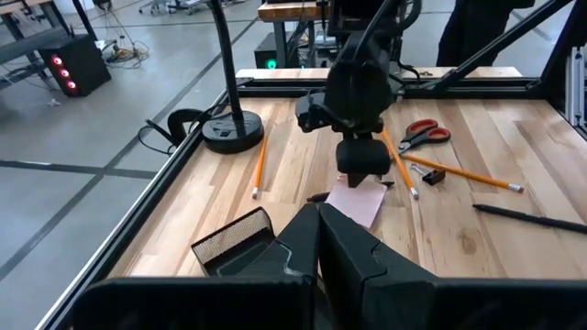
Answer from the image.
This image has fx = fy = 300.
1. What is the depth value of the surface at (177, 140)? Report lengths in cm.
68.1 cm
2. Could you estimate how far the surface at (452, 72) is from the camera? Report lengths in cm.
66.0 cm
3. Which has the larger distance to the camera, the surface at (309, 29) or the surface at (160, 64)?
the surface at (160, 64)
4. Can you tell me whether the surface at (397, 228) or the surface at (434, 170) is closer to the camera?
the surface at (397, 228)
5. How much distance separates the camera from the surface at (534, 48)? Report lengths in cm.
283.5 cm
